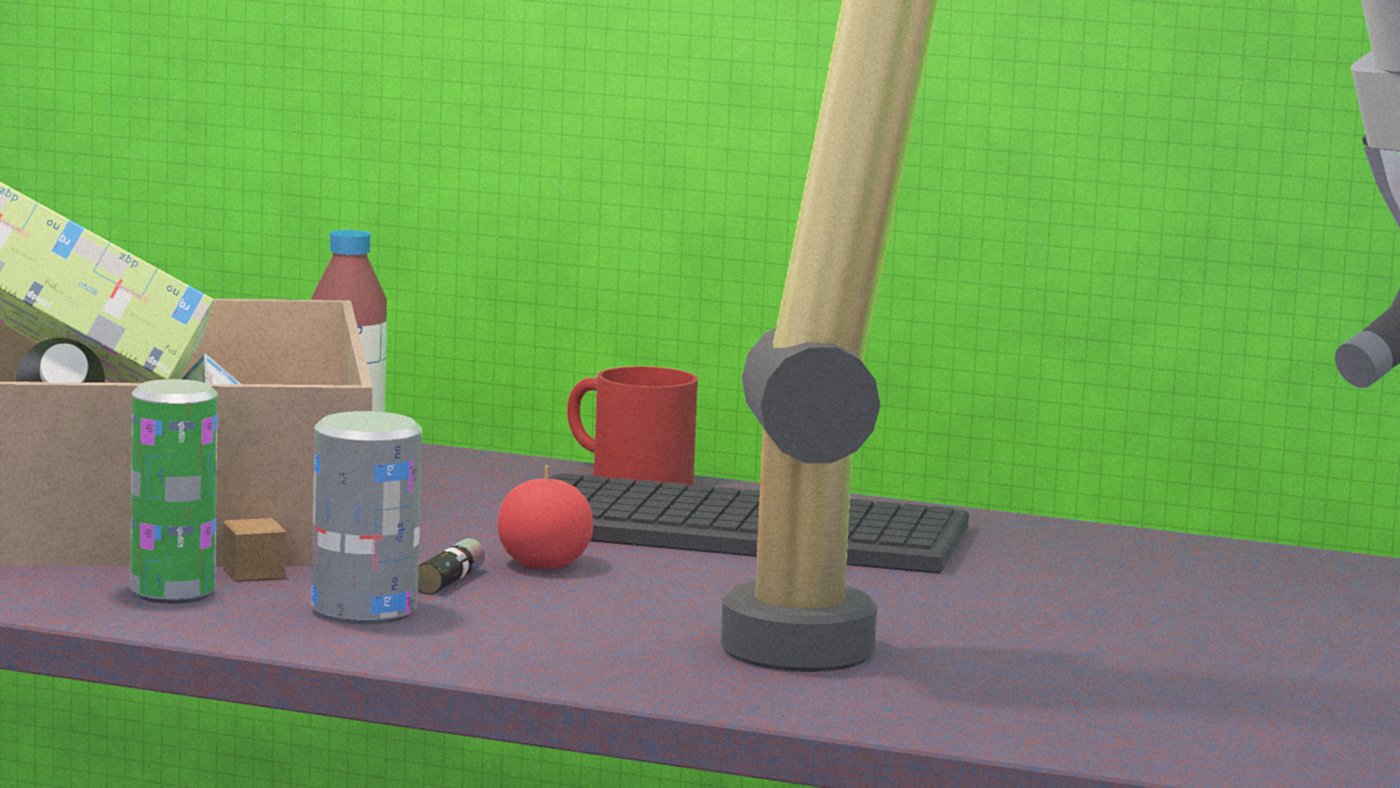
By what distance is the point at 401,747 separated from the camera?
118.49 inches

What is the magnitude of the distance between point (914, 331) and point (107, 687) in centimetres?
79.3

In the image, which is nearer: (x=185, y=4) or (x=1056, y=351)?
(x=1056, y=351)

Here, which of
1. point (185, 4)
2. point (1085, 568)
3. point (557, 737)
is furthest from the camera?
point (185, 4)

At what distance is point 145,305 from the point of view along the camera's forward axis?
2.354m

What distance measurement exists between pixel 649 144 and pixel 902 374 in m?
0.270

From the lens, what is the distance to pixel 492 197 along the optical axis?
2.891 metres

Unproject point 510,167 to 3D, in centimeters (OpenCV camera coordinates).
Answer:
(-15.1, -18.1, 288.1)

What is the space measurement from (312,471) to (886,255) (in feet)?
2.027

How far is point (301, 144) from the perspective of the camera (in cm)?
293.6

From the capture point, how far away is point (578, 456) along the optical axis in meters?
2.909

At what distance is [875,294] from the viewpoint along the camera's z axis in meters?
2.158

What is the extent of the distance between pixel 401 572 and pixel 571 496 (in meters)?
0.170

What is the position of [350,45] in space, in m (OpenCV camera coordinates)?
(-0.281, -0.281, 2.906)

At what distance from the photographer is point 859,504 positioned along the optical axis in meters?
2.516

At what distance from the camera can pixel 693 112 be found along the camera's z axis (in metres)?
2.823

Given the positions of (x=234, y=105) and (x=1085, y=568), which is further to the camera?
(x=234, y=105)
